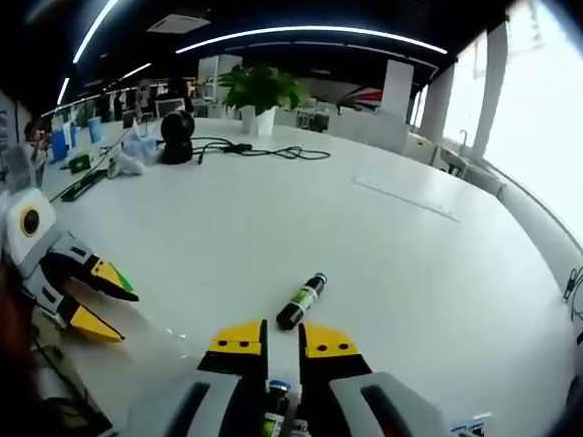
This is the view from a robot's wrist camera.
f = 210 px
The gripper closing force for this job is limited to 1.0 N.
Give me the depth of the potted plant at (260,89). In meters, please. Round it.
0.68m
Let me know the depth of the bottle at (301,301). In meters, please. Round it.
0.18m
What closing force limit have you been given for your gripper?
1.0 N
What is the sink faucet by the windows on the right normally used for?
It is normally used for running water to wash things.
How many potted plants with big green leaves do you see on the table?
There is one potted plant.
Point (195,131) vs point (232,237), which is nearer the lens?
point (232,237)
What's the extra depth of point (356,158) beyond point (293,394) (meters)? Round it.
0.57m
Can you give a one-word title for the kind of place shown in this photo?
Office
